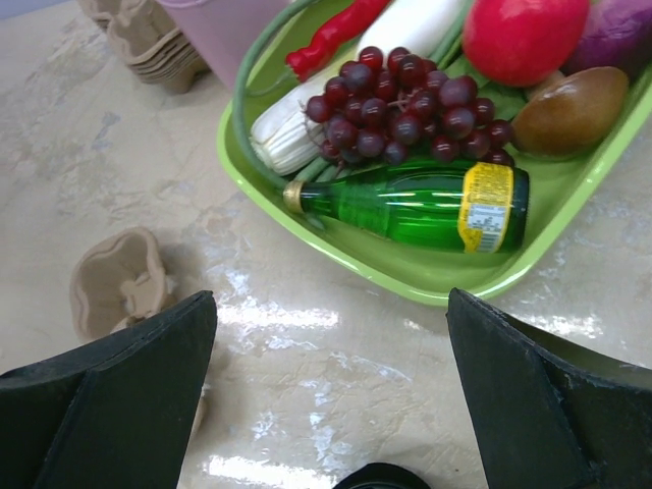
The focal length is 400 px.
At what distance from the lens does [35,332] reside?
43.7cm

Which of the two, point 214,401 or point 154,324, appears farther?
point 214,401

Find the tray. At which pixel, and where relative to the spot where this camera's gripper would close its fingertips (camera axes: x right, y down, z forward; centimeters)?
[408,272], offset (6.1, 0.0, 17.7)

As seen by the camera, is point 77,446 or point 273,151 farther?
point 273,151

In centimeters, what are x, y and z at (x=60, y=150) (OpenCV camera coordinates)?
(-36.0, -13.2, 52.2)

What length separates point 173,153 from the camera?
45.9 centimetres

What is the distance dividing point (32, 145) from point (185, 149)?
10.32 inches

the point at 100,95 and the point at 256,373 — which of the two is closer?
the point at 256,373

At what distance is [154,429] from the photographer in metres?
0.098

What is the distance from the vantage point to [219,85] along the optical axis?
18.52 inches

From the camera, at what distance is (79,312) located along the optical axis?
0.371 meters

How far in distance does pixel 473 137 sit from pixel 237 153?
188 mm

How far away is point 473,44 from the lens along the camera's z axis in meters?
0.282

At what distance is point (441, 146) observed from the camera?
273 mm

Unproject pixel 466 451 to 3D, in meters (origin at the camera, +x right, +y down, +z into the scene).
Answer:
(0.094, 0.144, 0.284)

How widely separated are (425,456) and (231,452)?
16.0cm

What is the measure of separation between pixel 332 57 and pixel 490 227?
0.209 meters

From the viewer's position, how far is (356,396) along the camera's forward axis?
31.8 centimetres
